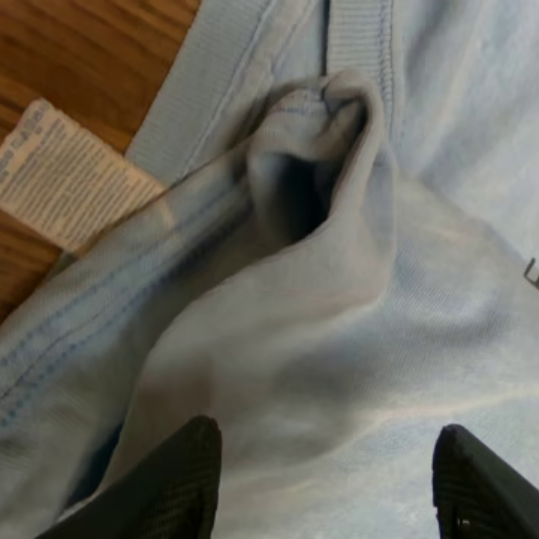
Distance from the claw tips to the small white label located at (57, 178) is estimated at 0.089 m.
